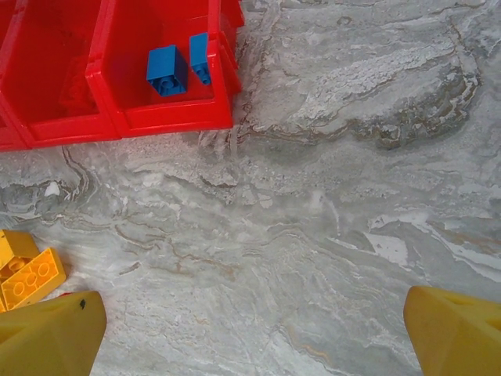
is the small blue lego at pixel (167,66) left or right of the orange lego at pixel (42,274) in this picture?
=> right
Is the orange lego at pixel (42,274) over 2 centimetres wide? Reply YES or NO.
=> YES
Where is the orange lego at pixel (42,274) vertically in the frame compared to the small blue lego at pixel (167,66), up or down?
=> down
